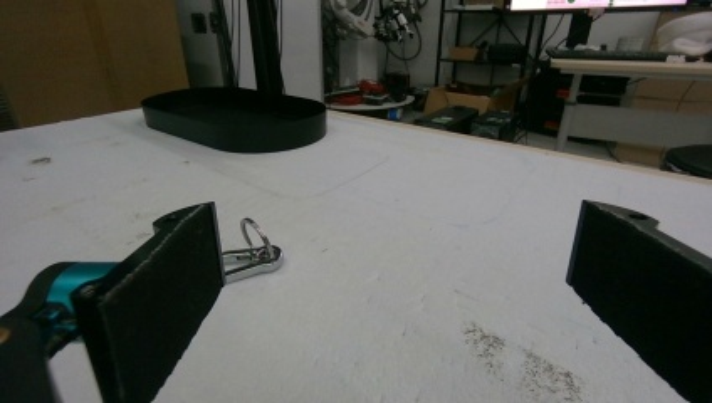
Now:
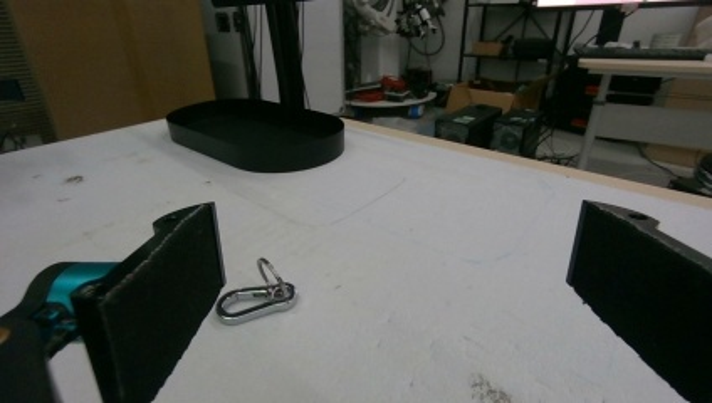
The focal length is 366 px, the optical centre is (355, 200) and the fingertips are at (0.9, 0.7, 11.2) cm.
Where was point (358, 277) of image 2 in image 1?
[345, 241]
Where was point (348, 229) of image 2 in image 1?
[333, 200]
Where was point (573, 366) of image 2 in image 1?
[563, 312]
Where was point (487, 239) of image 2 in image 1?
[473, 206]
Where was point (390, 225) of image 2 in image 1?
[376, 196]
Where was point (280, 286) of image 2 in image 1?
[266, 248]
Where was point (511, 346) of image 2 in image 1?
[502, 297]
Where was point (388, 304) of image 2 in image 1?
[377, 264]
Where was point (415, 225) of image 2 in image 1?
[401, 196]
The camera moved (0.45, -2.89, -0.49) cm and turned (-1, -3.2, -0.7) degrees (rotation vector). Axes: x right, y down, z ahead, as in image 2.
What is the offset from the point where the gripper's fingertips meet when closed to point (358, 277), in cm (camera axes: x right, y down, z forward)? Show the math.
In image 1: (345, 241)
Lens distortion: small
Corrected for the turn = (345, 241) rotated by (1, 3.2, 0.7) degrees = (365, 235)
Parallax in y = 235 − 277 = -42 px
Pixels from centre = 235 − 200 = 35 px
Depth = (focal length × move down − pixels from centre × move ahead) / parallax = (366 × (-2.89) − 35 × (-0.49)) / (-42) = (-1057.74 − (-17.15)) / (-42) = -1040.59 / (-42) = 24.8 cm
Right of the camera = (x − centre x) × depth / focal length = (358 − 355) × 24.8 / 366 = 0.2 cm
Down from the camera = (y − centre y) × depth / focal length = (277 − 200) × 24.8 / 366 = 5.2 cm
Offset = (right, down, depth) − fingertips = (0.2, 5.2, 24.8) − (0.9, 0.7, 11.2) = (-0.7, 4.5, 13.6) cm
Between the fingers? no
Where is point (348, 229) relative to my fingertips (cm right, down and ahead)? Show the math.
In image 1: (333, 200)
Lens distortion: small
Corrected for the turn = (333, 200) rotated by (1, 3.2, 0.7) degrees = (354, 193)
Parallax in y = 193 − 229 = -36 px
Pixels from centre = 193 − 200 = -7 px
Depth = (focal length × move down − pixels from centre × move ahead) / parallax = (366 × (-2.89) − (-7) × (-0.49)) / (-36) = (-1057.74 − 3.43) / (-36) = -1061.17 / (-36) = 29.5 cm
Right of the camera = (x − centre x) × depth / focal length = (348 − 355) × 29.5 / 366 = -0.6 cm
Down from the camera = (y − centre y) × depth / focal length = (229 − 200) × 29.5 / 366 = 2.3 cm
Offset = (right, down, depth) − fingertips = (-0.6, 2.3, 29.5) − (0.9, 0.7, 11.2) = (-1.5, 1.6, 18.3) cm
Between the fingers? no
